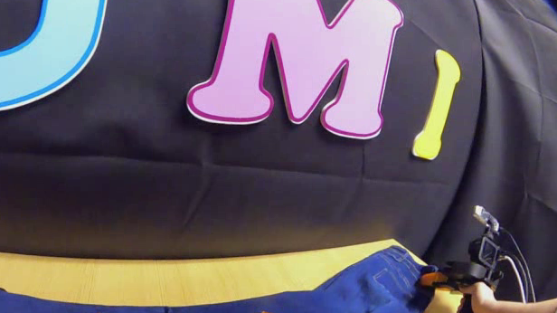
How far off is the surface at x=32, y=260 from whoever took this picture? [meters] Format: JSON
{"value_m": 0.366}
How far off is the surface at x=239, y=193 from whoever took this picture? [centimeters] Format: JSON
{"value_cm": 47.9}
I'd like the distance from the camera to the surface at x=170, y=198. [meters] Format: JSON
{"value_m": 0.424}
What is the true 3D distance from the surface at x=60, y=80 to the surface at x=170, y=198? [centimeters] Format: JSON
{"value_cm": 26.2}
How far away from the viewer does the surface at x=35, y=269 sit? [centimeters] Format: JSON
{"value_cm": 35.3}
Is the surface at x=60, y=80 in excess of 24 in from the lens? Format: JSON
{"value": false}
